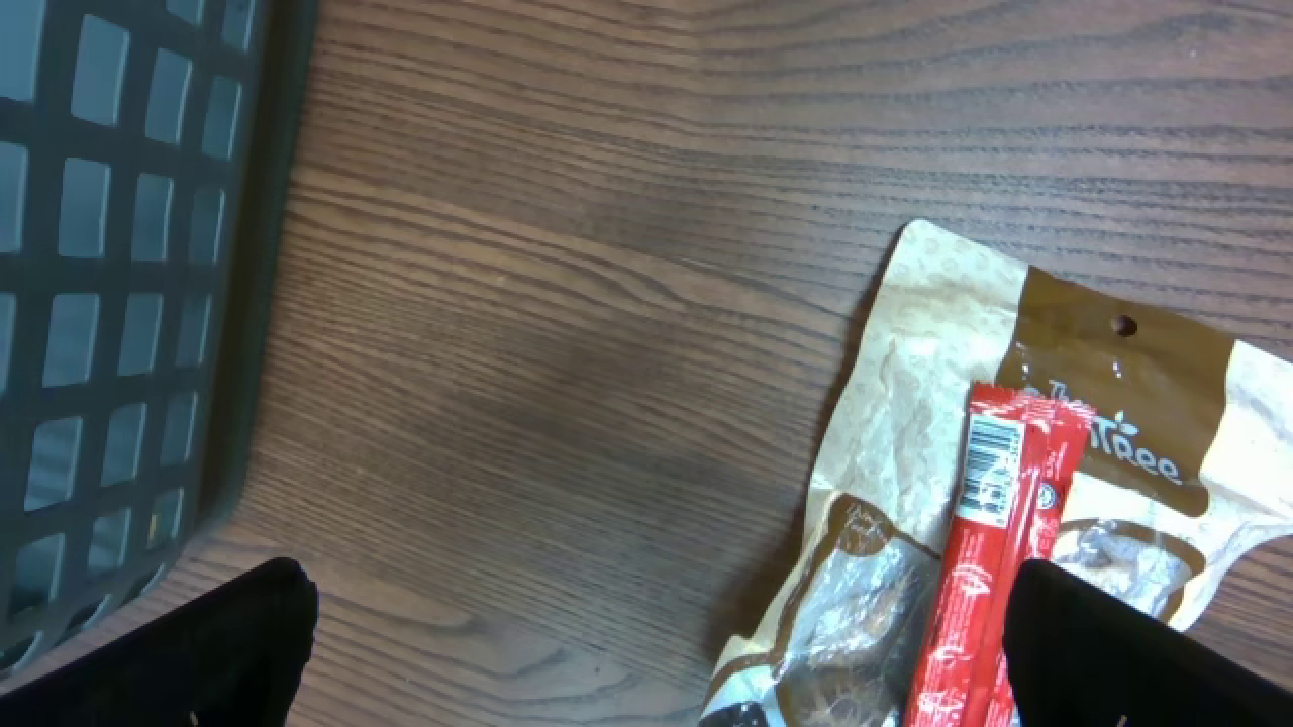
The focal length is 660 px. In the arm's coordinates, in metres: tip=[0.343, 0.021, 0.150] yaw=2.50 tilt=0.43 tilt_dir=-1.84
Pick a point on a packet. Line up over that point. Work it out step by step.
Packet: pixel (1182, 481)
Spot straight below the gripper: (714, 431)
Gap right in the picture ≈ 0.150 m
Gap up in the picture ≈ -0.007 m
Picture right, in the arm's axes = (cos(yaw), sin(yaw)) = (cos(2.50), sin(2.50)) = (-0.801, 0.598)
Picture up, in the arm's axes = (-sin(yaw), cos(yaw)) = (-0.598, -0.801)
Move = gap right × picture right + gap up × picture up = 0.150 × (-0.801, 0.598) + (-0.007) × (-0.598, -0.801) = (-0.116, 0.095) m
Goal = tip + move = (0.343, 0.021) + (-0.116, 0.095) = (0.227, 0.116) m
Distance to move = √((-0.116)² + 0.095²) = 0.150 m
Lined up to begin with (within 0.02 m)? 0.150 ≥ 0.02, so no
